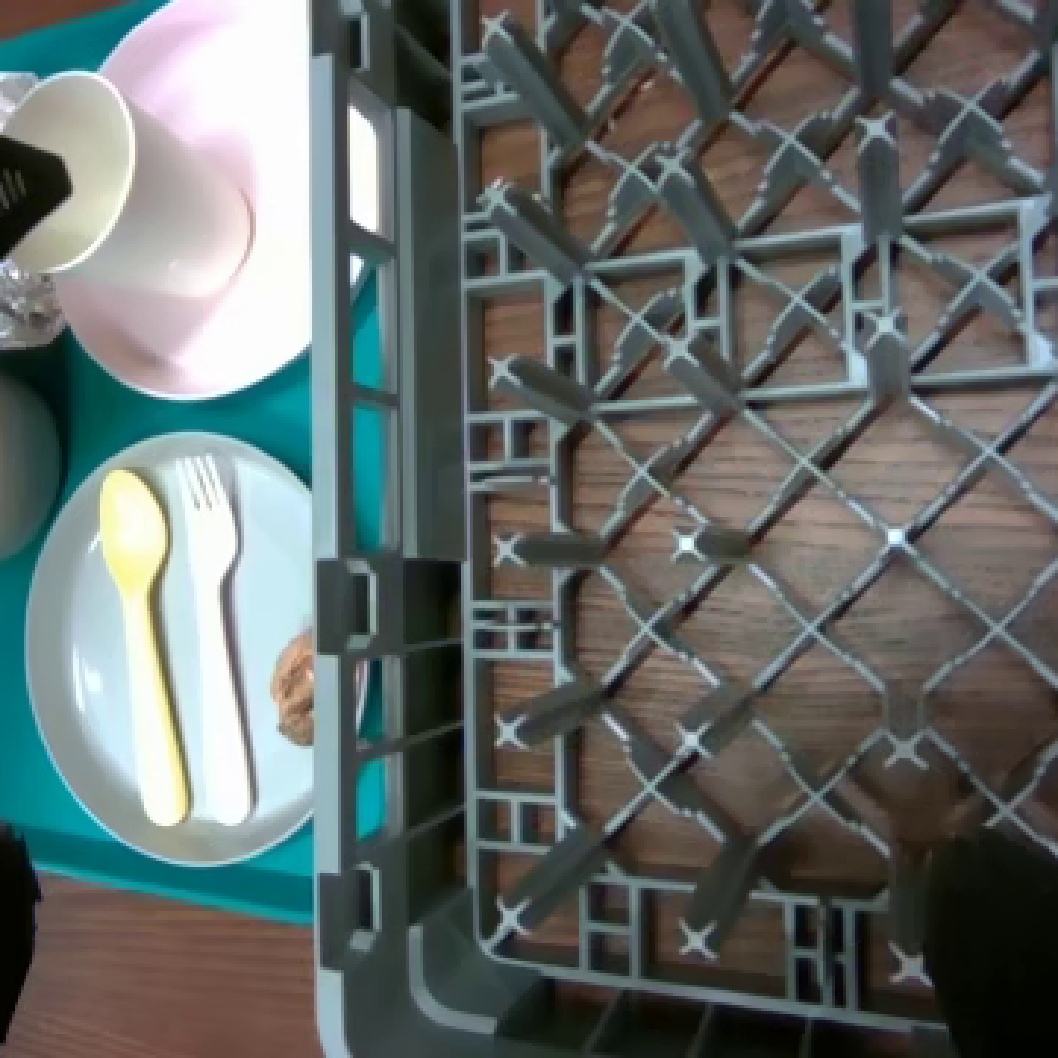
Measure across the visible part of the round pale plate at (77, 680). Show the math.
Real size ~ 18.7 cm
Edge pixels: (170, 436), (170, 859)
Apparent size = 859 - 436 = 423 px
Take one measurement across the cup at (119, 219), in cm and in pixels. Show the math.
Real size ~ 6.7 cm
Edge pixels: (108, 284), (140, 111)
Apparent size = sqrt((140 - 108)**2 + (284 - 111)**2) = 176 px
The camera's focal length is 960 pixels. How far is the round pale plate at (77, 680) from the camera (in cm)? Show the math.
Depth = focal length * real size / apparent size = 960 * 18.7 / 423 = 42.4 cm
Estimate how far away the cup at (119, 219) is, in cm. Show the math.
Depth = focal length * real size / apparent size = 960 * 6.7 / 176 = 36.5 cm
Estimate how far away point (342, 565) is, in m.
0.300
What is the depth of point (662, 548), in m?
0.343
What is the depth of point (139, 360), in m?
0.438
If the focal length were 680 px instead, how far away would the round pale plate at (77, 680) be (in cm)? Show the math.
Depth = focal length * real size / apparent size = 680 * 18.7 / 423 = 30.1 cm
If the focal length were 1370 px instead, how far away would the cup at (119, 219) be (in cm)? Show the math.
Depth = focal length * real size / apparent size = 1370 * 6.7 / 176 = 52.2 cm
